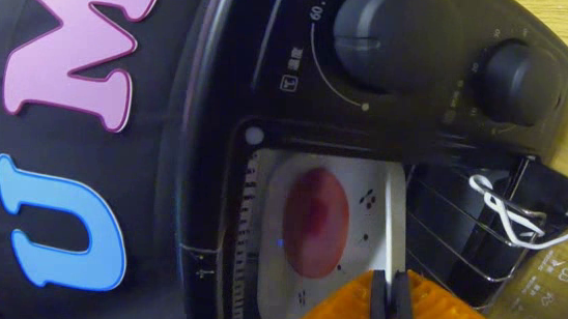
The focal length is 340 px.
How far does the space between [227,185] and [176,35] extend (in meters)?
0.561

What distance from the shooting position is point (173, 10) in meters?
0.544

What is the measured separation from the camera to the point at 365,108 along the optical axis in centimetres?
9.8

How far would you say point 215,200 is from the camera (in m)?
0.098

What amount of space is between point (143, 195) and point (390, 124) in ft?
2.022

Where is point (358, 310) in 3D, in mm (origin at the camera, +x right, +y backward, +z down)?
(23, -111, 64)

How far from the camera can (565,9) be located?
0.143 meters

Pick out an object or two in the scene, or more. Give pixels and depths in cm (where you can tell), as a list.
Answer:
- wire rack [453, 227]
- white twisted tie [512, 224]
- white plate [355, 185]
- black toaster oven [303, 10]: 8.1 cm

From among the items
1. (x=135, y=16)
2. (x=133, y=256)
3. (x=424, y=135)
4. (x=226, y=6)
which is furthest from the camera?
(x=133, y=256)

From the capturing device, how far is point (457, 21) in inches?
3.25

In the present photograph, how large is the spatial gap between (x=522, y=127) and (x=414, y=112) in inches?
2.69

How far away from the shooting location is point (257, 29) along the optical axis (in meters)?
0.081

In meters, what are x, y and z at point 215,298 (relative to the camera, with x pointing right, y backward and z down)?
(-0.029, -0.115, 0.058)

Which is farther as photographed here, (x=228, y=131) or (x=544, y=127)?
(x=544, y=127)

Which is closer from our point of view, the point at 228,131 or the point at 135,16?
the point at 228,131

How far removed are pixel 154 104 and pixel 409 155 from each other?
0.566 m

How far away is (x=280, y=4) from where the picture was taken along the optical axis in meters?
0.079

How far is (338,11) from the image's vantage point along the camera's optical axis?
0.083m
